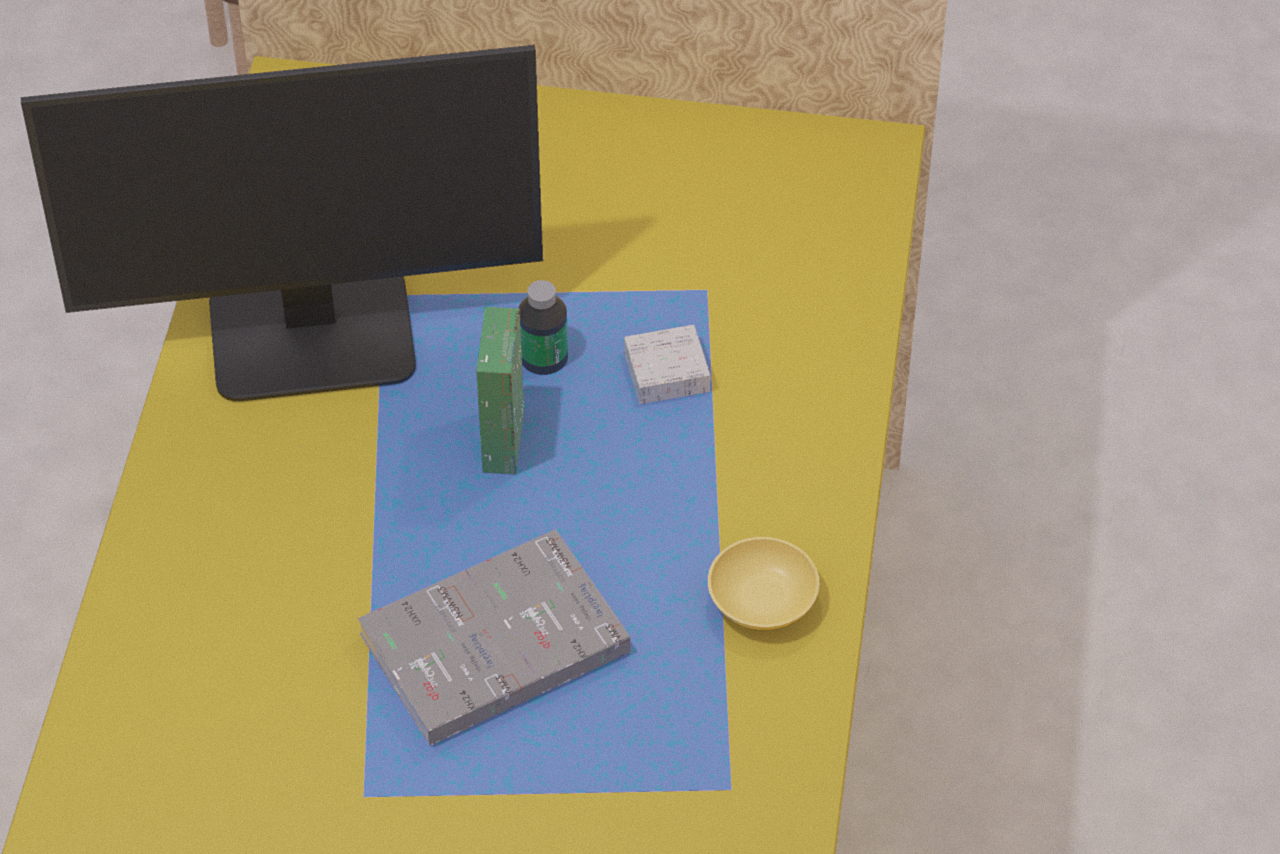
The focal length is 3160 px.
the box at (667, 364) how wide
8 cm
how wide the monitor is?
52 cm
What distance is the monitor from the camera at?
334 cm
